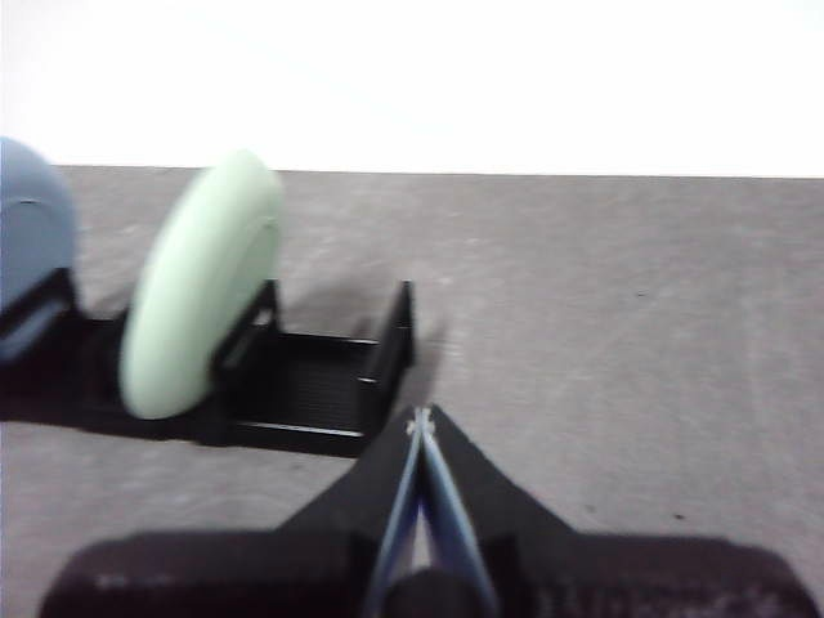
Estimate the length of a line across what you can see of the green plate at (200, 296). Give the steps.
Actual span ≈ 17.9 cm
Edge pixels: (129, 411), (264, 165)
Apparent span = sqrt((264 - 129)^2 + (411 - 165)^2) = 281 px
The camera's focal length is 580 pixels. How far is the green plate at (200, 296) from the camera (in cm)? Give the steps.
Depth = focal length * actual span / apparent span = 580 * 17.9 / 281 = 36.9 cm
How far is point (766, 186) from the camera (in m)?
0.729
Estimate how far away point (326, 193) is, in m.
0.775
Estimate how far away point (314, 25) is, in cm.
74.8
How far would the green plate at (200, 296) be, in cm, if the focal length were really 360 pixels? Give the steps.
Depth = focal length * actual span / apparent span = 360 * 17.9 / 281 = 22.9 cm
